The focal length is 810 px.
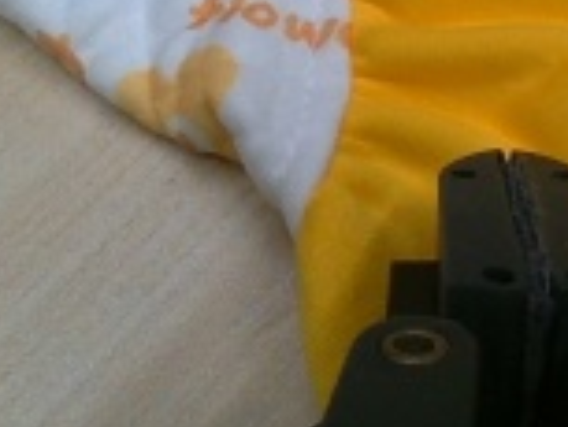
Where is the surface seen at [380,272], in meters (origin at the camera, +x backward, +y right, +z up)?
(-0.095, 0.012, -0.007)

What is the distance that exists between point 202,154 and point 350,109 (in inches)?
0.80

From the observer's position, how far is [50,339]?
0.113m

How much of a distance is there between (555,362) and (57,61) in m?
0.090

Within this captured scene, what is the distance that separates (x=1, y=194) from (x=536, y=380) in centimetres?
8.1

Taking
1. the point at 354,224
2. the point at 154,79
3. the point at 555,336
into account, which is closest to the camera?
the point at 555,336

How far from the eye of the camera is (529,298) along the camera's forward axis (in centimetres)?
7.5

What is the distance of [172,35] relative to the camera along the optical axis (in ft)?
0.356

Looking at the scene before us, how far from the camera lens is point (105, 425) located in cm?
10.8

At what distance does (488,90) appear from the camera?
10.8 cm

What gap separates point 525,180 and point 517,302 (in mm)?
22

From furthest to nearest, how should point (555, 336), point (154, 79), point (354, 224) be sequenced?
point (154, 79), point (354, 224), point (555, 336)

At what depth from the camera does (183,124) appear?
4.46 inches

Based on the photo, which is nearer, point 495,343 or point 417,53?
point 495,343

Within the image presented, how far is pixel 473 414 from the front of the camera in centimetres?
6.2

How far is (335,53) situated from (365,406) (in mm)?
59

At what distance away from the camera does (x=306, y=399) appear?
10.6cm

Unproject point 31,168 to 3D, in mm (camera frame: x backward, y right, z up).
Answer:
(-124, -35, 7)

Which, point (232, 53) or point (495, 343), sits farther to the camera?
point (232, 53)

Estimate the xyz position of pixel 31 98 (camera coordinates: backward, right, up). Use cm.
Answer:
(-12.9, -3.7, 1.7)

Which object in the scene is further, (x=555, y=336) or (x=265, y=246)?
(x=265, y=246)

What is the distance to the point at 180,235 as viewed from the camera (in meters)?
0.119

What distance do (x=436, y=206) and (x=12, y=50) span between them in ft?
0.240
